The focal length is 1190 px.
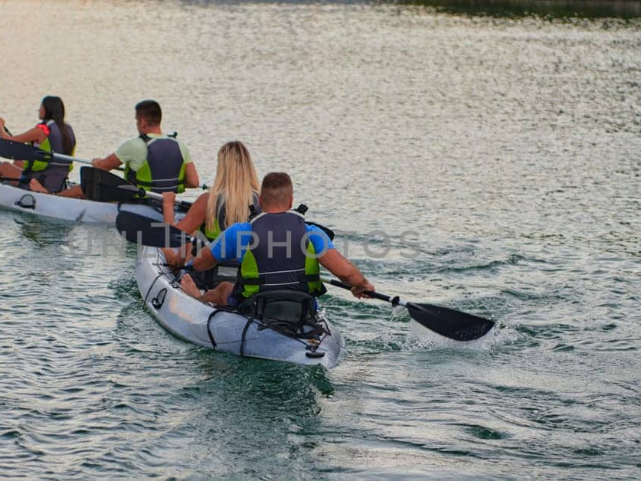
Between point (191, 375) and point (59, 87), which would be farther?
point (59, 87)

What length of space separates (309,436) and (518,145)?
17.5m

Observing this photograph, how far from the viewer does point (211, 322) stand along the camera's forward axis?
11113 millimetres

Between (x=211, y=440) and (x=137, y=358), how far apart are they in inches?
86.4

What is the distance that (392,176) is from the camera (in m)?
22.3

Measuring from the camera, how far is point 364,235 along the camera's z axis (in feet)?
55.8

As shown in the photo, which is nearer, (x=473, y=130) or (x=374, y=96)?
(x=473, y=130)

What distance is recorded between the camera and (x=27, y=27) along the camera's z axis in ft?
175

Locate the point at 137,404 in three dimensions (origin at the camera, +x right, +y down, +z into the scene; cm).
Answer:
(-156, 141, 1011)

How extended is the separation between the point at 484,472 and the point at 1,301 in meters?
6.67

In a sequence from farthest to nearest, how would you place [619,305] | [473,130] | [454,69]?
[454,69]
[473,130]
[619,305]

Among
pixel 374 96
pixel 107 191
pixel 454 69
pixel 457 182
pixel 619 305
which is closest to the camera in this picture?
pixel 619 305

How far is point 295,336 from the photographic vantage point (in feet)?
34.9

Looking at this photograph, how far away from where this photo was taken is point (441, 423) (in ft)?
32.0

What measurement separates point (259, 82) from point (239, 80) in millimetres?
679

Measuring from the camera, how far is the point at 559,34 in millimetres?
52292

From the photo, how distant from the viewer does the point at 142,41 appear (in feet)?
156

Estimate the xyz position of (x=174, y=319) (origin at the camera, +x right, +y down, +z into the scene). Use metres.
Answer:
(-1.45, 0.79, 11.77)

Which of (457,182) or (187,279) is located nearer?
(187,279)

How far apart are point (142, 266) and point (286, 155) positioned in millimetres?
11233

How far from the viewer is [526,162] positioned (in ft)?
78.8

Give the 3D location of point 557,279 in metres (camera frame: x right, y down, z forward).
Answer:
(2.85, 0.47, 14.55)

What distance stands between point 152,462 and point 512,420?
2.95 meters
